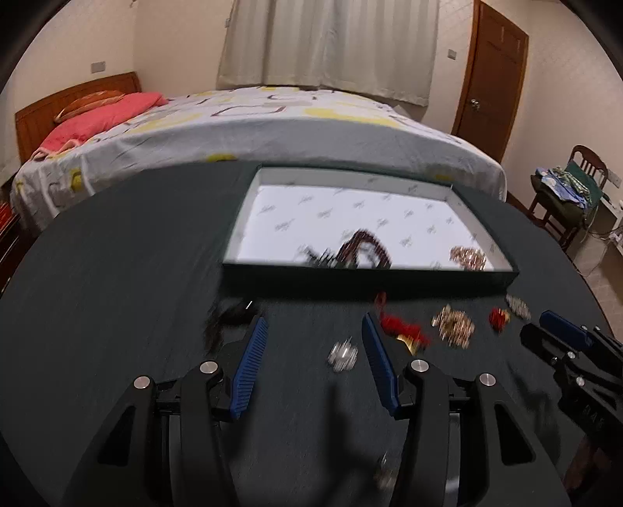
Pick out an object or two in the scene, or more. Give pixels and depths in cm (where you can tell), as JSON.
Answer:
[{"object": "red-tasselled gold charm", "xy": [403, 331], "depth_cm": 17.9}, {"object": "bed", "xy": [253, 129], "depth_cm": 48.1}, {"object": "gold pearl brooch", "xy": [467, 257], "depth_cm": 25.1}, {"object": "door", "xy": [490, 77]}, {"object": "white-lined green tray", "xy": [447, 195], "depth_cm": 36.8}, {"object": "dark red bead bracelet", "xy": [364, 251]}]

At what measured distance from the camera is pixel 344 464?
110 millimetres

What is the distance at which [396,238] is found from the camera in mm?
281

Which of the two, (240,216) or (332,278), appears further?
(240,216)

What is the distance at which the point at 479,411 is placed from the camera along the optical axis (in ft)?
0.16

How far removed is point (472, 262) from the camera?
0.25 meters

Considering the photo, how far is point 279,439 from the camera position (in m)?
0.12

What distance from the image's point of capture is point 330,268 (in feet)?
0.61

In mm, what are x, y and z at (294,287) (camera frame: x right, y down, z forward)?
(-17, 22, 203)

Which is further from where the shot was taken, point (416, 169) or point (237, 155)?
point (416, 169)

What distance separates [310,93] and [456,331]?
1.50 m

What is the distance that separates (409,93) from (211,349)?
2.11 meters

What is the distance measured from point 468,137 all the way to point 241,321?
2510 mm

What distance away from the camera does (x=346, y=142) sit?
50.4cm

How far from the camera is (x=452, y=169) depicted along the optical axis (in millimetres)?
541

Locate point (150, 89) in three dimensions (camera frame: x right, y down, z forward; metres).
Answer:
(-1.426, -1.492, 1.286)

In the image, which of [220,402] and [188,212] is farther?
[188,212]

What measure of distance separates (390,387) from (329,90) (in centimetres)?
195.2
